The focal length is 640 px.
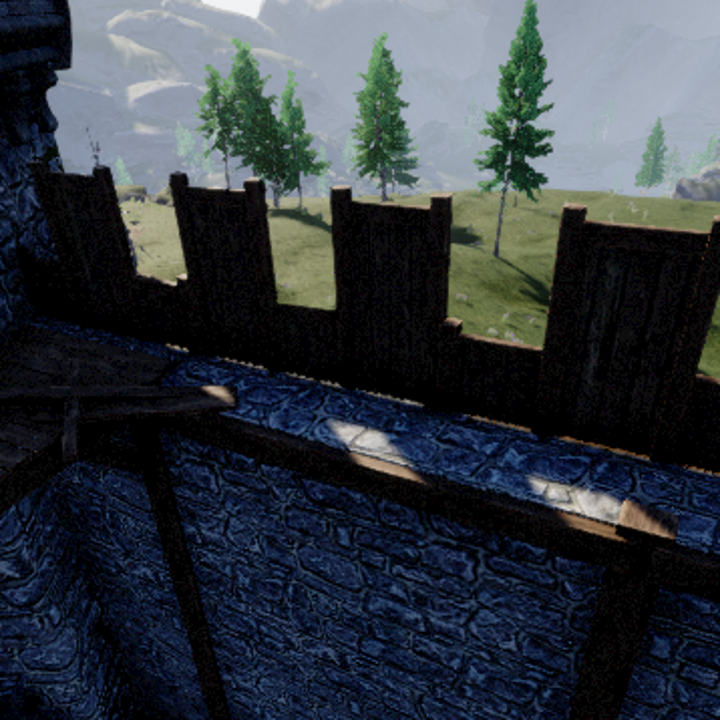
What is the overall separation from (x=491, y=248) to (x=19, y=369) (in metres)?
44.5

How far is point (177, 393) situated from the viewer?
260 inches

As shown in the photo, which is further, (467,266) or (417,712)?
(467,266)

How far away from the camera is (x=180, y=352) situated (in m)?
7.72

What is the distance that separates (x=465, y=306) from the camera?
38171 millimetres

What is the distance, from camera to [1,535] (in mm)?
7516

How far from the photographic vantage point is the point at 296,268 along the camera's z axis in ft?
142

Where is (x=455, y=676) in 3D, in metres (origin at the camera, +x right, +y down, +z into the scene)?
(1.02, 3.42, 6.60)

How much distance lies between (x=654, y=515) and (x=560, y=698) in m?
2.44

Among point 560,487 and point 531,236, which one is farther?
point 531,236

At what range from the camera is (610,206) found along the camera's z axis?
194ft

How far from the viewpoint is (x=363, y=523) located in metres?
6.22

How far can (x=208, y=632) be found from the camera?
872 cm

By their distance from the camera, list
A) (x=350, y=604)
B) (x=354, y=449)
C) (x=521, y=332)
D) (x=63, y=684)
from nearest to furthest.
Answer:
(x=354, y=449)
(x=350, y=604)
(x=63, y=684)
(x=521, y=332)

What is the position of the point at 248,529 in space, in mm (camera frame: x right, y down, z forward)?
(-1291, 1985, 7180)

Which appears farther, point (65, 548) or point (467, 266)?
point (467, 266)

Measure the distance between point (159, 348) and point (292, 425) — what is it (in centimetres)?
252

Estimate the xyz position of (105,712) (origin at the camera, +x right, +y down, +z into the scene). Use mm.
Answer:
(-4149, 5770, 9756)

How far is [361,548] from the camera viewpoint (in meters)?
6.40

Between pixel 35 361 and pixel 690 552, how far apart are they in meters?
6.97

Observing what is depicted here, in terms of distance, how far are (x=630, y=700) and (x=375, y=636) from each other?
2.66 m

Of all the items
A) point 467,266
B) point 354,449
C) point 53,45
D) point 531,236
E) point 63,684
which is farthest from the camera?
point 531,236

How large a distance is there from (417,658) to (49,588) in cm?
513
